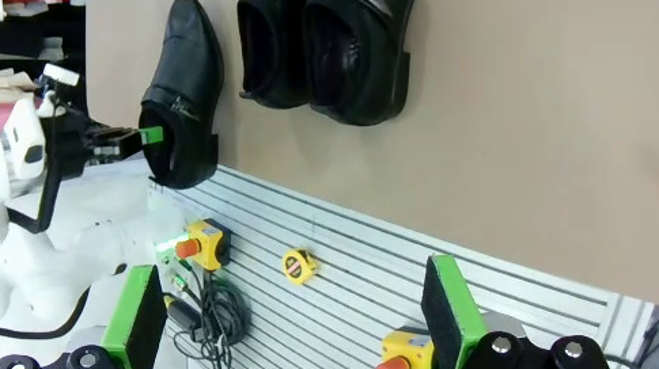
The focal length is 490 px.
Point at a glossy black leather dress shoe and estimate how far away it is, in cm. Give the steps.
Pixel: (181, 99)
Edge pixels: (149, 89), (219, 94)
Span in the image = √((219 − 149)² + (94 − 89)²) = 70 px
Physical span ≈ 10.0 cm
Depth = focal length × physical span / span in the image = 490 × 10.0 / 70 = 70.0 cm
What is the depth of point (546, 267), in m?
0.403
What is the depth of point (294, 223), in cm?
83.9
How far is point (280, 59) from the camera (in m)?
0.517
